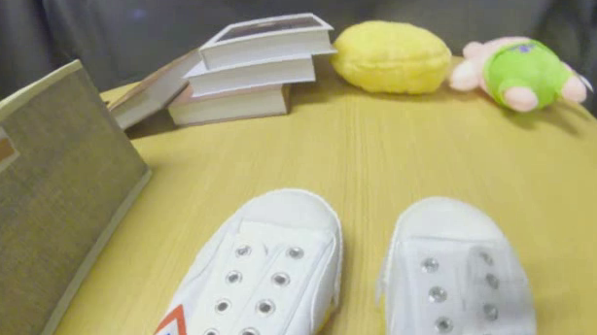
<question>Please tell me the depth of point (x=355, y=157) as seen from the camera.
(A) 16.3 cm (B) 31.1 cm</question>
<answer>B</answer>
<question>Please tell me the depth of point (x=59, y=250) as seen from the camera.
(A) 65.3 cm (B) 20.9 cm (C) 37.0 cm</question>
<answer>B</answer>
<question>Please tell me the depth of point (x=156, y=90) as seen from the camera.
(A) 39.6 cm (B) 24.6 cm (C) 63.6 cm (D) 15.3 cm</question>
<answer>A</answer>
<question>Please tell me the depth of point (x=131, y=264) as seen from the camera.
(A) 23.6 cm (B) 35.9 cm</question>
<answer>A</answer>
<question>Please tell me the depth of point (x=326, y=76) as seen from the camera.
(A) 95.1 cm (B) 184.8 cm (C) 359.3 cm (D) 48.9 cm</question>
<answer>D</answer>
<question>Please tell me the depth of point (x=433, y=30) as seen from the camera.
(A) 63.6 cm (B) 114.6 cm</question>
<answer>A</answer>
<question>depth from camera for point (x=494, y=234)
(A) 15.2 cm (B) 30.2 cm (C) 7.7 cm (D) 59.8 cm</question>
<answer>A</answer>
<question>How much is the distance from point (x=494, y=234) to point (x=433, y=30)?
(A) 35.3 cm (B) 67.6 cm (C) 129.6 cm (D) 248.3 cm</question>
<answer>B</answer>
